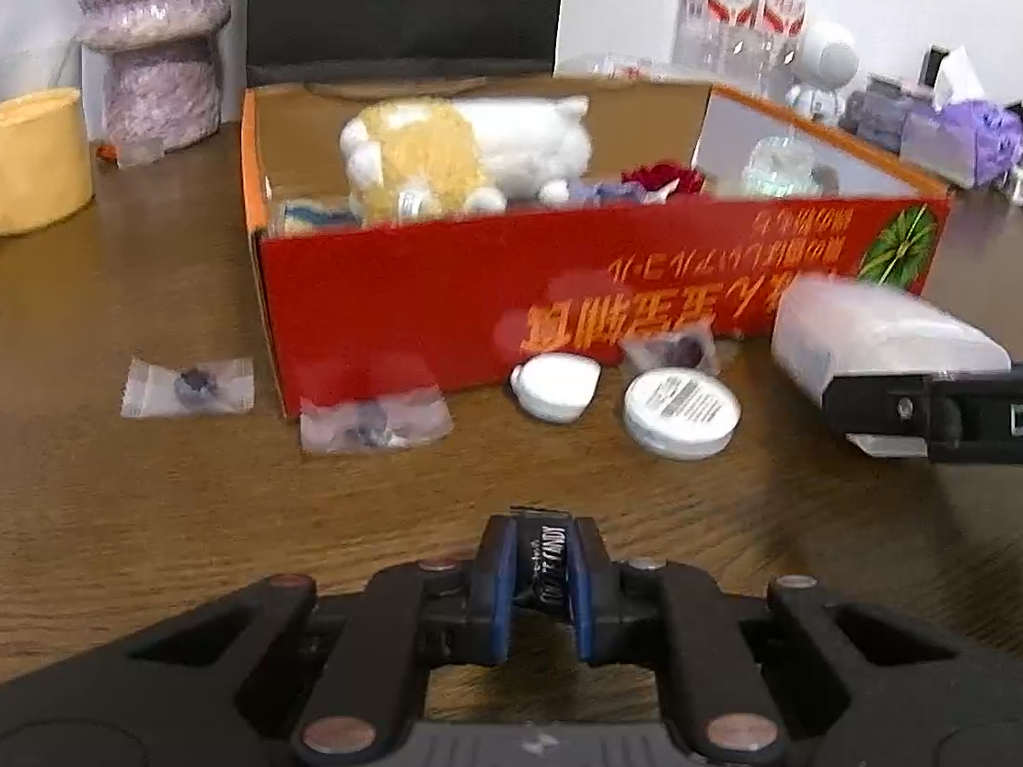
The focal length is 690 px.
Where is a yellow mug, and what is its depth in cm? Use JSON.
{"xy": [19, 174], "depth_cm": 33.1}
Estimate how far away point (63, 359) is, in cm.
24.6
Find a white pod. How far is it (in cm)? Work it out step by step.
Location: (553, 384)
Edges: (512, 372), (593, 399)
Size in pixels = √((593 - 512)² + (399 - 372)²) = 85 px
Actual size ≈ 3.0 cm
Depth = focal length · actual size / size in pixels = 690 · 3.0 / 85 = 24.4 cm
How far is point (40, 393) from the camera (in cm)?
22.6
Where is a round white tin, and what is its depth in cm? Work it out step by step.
Location: (682, 412)
Edges: (622, 401), (737, 426)
Size in pixels = √((737 - 622)² + (426 - 401)²) = 118 px
Actual size ≈ 4.1 cm
Depth = focal length · actual size / size in pixels = 690 · 4.1 / 118 = 24.0 cm
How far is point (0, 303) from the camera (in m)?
0.280
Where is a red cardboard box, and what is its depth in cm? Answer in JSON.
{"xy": [457, 292], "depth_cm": 22.7}
